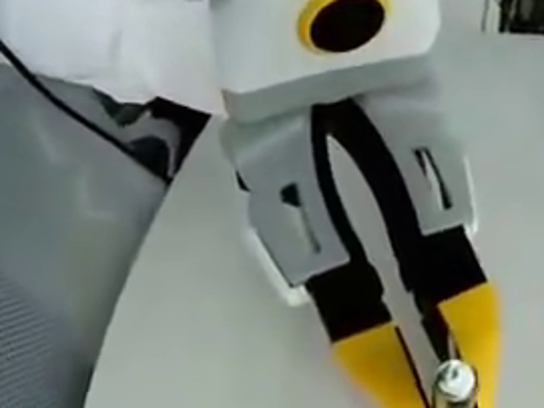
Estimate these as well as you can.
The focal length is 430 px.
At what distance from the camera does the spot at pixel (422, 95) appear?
roughly 5.9 in
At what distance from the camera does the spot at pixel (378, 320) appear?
roughly 4.8 in
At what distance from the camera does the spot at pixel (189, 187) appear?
roughly 12.8 in
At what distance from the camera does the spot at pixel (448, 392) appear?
roughly 4.0 in
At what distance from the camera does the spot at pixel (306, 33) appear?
roughly 4.4 in
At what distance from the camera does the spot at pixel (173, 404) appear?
roughly 7.6 in
